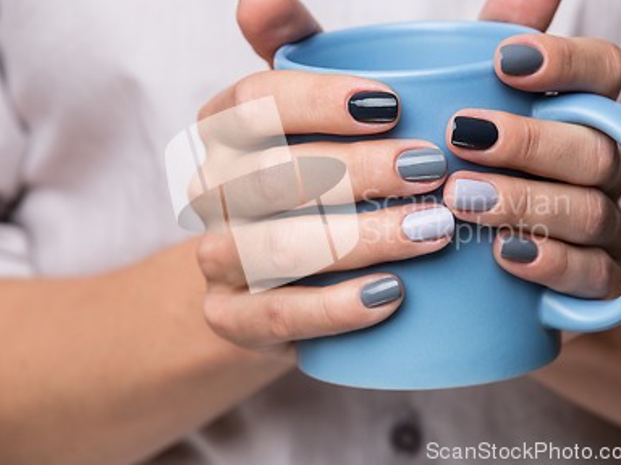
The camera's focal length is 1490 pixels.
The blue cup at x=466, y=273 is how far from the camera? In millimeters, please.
424 mm
